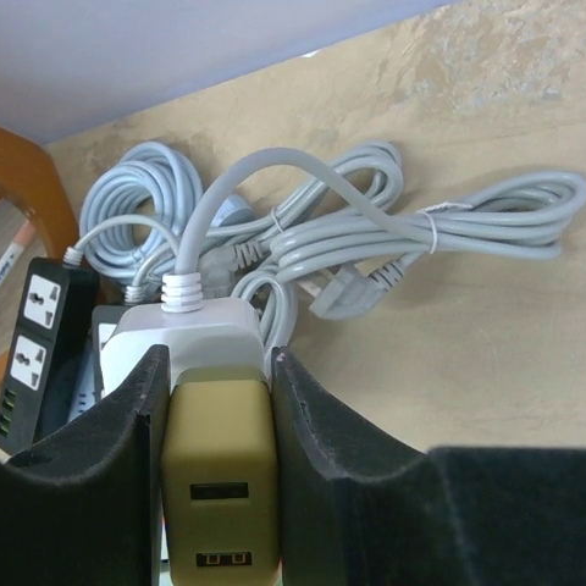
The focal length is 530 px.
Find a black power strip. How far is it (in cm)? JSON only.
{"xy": [57, 298], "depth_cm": 39.2}
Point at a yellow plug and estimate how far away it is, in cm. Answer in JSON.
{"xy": [220, 470], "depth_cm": 10.9}
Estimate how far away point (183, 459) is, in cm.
10.9
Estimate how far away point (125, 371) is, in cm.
15.8
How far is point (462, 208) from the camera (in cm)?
30.6
